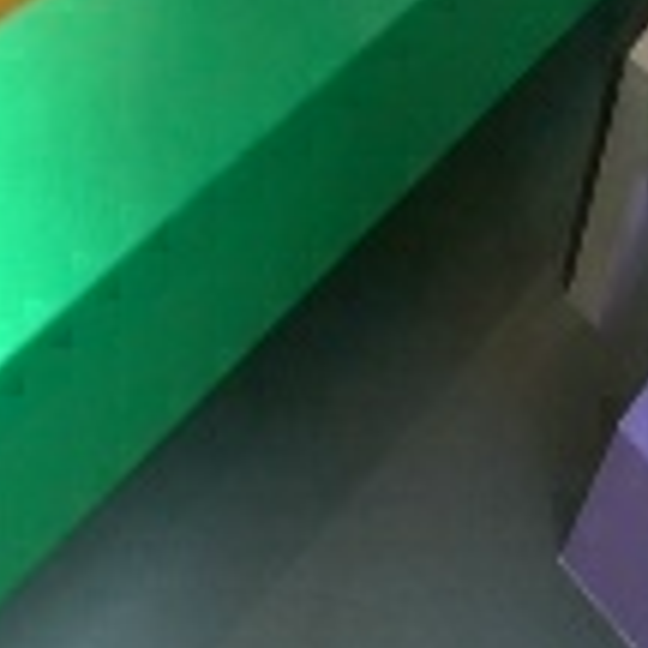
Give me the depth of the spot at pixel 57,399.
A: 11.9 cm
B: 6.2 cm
A
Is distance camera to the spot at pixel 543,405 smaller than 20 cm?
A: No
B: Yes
B
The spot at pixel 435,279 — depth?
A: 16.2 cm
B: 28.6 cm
A
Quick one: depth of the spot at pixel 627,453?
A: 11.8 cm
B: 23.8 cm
A
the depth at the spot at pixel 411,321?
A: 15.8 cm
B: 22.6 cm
A
